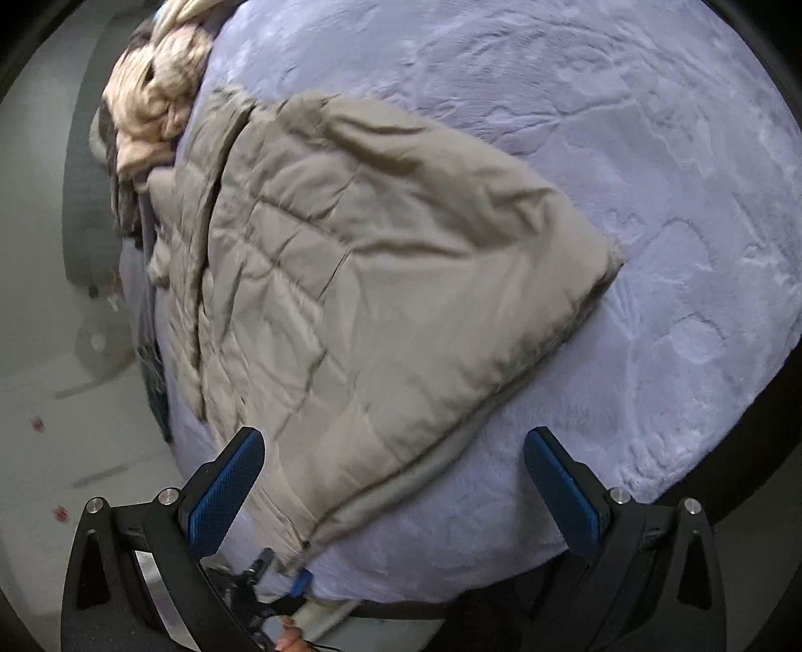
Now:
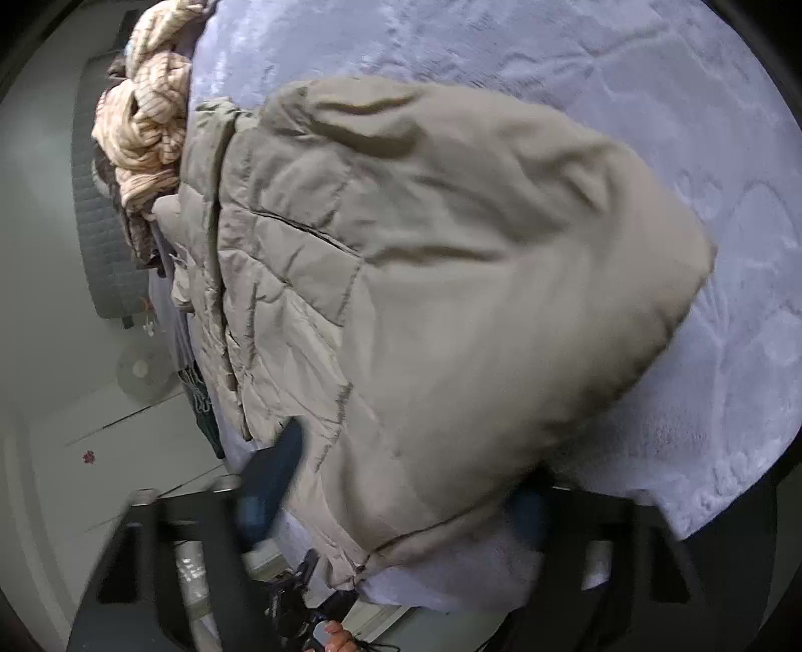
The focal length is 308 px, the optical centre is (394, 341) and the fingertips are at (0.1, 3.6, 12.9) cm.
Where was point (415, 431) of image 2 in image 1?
[387, 386]
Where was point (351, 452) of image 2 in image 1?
[315, 416]
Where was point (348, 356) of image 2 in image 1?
[328, 327]
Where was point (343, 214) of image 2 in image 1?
[339, 211]
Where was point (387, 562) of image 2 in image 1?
[332, 534]
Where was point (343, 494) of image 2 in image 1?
[303, 457]
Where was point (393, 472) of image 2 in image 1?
[360, 425]
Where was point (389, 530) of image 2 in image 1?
[349, 485]
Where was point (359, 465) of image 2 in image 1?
[324, 425]
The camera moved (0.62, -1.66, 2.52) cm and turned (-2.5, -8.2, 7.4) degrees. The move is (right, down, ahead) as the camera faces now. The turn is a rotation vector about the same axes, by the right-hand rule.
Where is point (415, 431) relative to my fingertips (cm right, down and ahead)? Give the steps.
In image 1: (387, 386)
Lens distortion: small
With the camera's turn undone = (387, 386) rotated by (2.5, 8.2, -7.4) degrees = (436, 370)
Parallax in y = 370 − 431 = -61 px
Pixels from centre = 370 − 341 = 29 px
Depth = (focal length × move down − pixels from centre × move ahead) ÷ parallax = (308 × (-1.66) − 29 × 2.52) ÷ (-61) = (-511.28 − 73.08) ÷ (-61) = -584.36 ÷ (-61) = 9.6 cm
Right of the camera = (x − centre x) × depth ÷ focal length = (415 − 394) × 9.6 ÷ 308 = 0.7 cm
Down from the camera = (y − centre y) × depth ÷ focal length = (431 − 341) × 9.6 ÷ 308 = 2.8 cm
From the fingertips = (right, down, depth) − fingertips = (0.7, 2.8, 9.6) − (0.1, 3.6, 12.9) = (0.6, -0.8, -3.3) cm
Would closing now pinch that exact spot? maybe
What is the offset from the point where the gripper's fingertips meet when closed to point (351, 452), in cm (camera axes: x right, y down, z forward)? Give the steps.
In image 1: (315, 416)
Lens distortion: small
With the camera's turn undone = (315, 416) rotated by (2.5, 8.2, -7.4) degrees = (370, 407)
Parallax in y = 407 − 452 = -45 px
Pixels from centre = 407 − 341 = 66 px
Depth = (focal length × move down − pixels from centre × move ahead) ÷ parallax = (308 × (-1.66) − 66 × 2.52) ÷ (-45) = (-511.28 − 166.32) ÷ (-45) = -677.6 ÷ (-45) = 15.1 cm
Right of the camera ≈ -2.2 cm
Down from the camera ≈ 5.7 cm
From the fingertips = (right, down, depth) − fingertips = (-2.2, 5.7, 15.1) − (0.1, 3.6, 12.9) = (-2.3, 2.1, 2.2) cm
Would closing now pinch that exact spot? no
